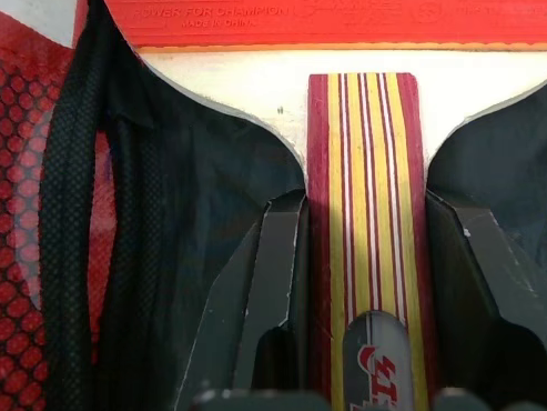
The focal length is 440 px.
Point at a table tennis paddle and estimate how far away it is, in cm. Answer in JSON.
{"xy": [358, 22], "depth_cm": 10.9}
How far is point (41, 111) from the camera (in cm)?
11.1
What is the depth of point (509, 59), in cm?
10.7
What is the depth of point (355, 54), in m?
0.11
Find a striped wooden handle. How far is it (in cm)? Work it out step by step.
Position in the image: (365, 153)
Endpoints: (313, 249), (426, 247)
Apparent size = √((426 - 313)² + (249 - 247)²) = 113 px
True size ≈ 2.2 cm
Depth = focal length × true size / apparent size = 440 × 2.2 / 113 = 8.6 cm
